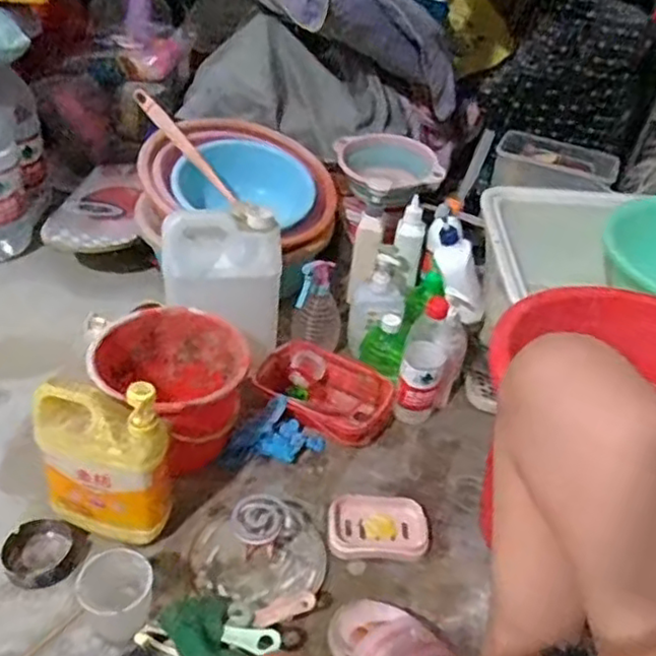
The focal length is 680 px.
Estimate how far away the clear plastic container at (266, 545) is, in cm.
83.7
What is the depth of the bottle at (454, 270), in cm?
110.0
